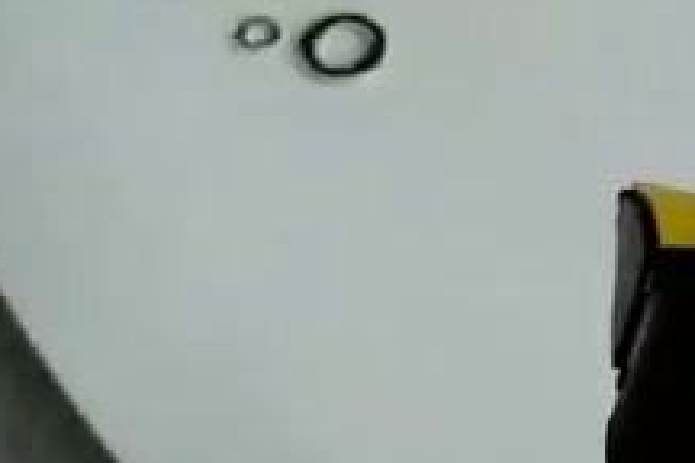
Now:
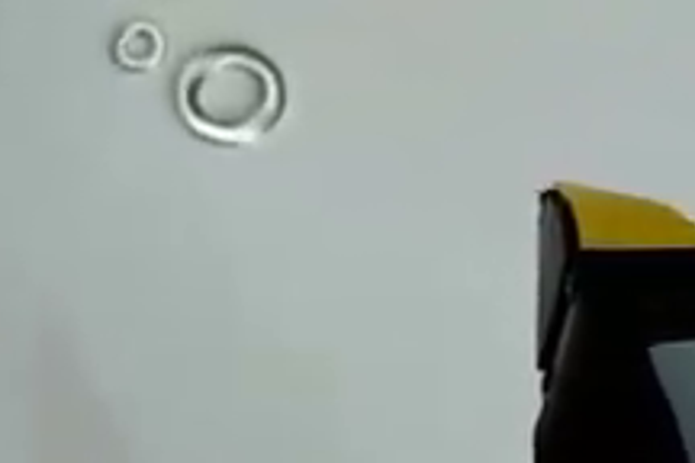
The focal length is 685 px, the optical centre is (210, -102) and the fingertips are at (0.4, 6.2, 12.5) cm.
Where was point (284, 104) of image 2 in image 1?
[384, 49]
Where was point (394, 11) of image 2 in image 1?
out of view
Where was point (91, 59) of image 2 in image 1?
[215, 50]
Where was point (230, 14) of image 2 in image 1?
out of view
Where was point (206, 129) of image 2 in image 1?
[326, 75]
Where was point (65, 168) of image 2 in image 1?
[209, 136]
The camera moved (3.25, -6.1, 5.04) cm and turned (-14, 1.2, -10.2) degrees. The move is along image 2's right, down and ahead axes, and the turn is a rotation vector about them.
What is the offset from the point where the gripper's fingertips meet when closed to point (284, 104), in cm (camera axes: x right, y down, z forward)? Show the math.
Match in image 1: (384, 49)
Lens distortion: small
With the camera's turn undone = (384, 49) rotated by (14, -1.2, 10.2) degrees = (350, -94)
Disparity in y = -94 - 104 = -198 px
Pixels from centre = -94 - (-102) = 8 px
Depth = (focal length * move down - pixels from centre * move ahead) / disparity = (685 * (-6.1) - 8 * 5.04) / (-198) = (-4178.5 - 40.32) / (-198) = -4218.82 / (-198) = 21.3 cm
Right of the camera ≈ 2.4 cm
Down from the camera ≈ 6.6 cm
Offset = (right, down, depth) - fingertips = (2.4, 6.6, 21.3) - (0.4, 6.2, 12.5) = (2.0, 0.4, 8.8) cm
Would closing now pinch that exact spot? no
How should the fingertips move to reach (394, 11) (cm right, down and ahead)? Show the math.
Match in image 1: out of view, so can't triangulate
Depth by eye ≈ 22.8 cm
Right of the camera ≈ 6.3 cm
Down from the camera ≈ 3.9 cm
Offset = (right, down, depth) - fingertips = (6.3, 3.9, 22.8) - (0.4, 6.2, 12.5) = (5.9, -2.3, 10.3) cm
Would closing now pinch that exact spot? no
